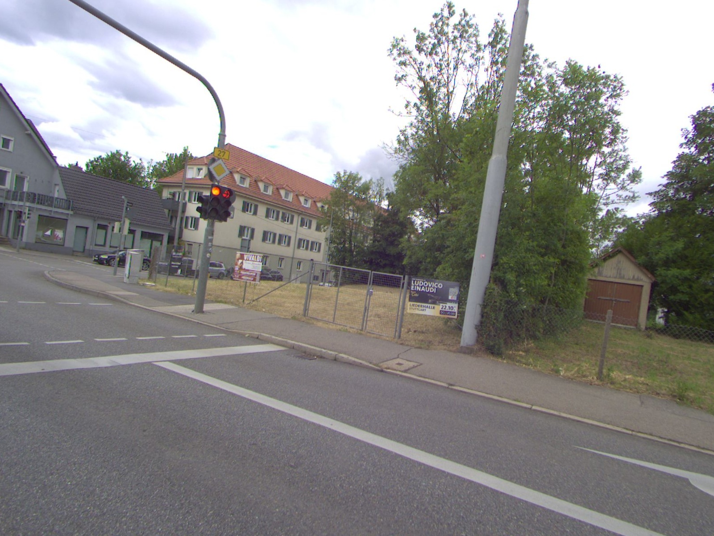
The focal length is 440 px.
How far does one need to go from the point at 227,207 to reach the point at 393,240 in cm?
3607

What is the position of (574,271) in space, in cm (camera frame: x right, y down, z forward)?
(678, 11, 1340)

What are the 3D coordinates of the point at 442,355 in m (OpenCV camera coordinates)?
(1.77, 1.75, 8.98)

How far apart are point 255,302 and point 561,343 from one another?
360 inches

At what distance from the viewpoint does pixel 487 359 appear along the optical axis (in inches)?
349

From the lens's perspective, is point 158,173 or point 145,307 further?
point 158,173

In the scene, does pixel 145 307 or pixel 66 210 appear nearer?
pixel 145 307

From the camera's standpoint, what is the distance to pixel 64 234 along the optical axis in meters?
37.7

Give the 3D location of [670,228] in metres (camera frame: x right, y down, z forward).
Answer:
(15.21, -1.86, 20.72)

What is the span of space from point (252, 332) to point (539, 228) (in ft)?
25.8

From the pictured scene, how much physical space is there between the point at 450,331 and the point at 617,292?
13.9 m

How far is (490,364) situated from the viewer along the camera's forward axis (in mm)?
8585

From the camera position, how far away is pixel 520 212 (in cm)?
1049

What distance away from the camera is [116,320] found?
9.25 meters

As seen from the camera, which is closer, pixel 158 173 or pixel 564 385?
pixel 564 385

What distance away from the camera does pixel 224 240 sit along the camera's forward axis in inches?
2003

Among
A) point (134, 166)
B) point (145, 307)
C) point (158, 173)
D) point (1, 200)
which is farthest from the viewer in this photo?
point (158, 173)

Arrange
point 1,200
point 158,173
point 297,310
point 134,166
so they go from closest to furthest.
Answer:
point 297,310, point 1,200, point 134,166, point 158,173

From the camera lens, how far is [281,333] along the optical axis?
9869 mm

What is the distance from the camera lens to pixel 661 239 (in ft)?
65.7

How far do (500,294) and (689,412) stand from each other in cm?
390

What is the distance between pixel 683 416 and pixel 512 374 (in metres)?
2.66

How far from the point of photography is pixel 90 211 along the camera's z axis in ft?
128
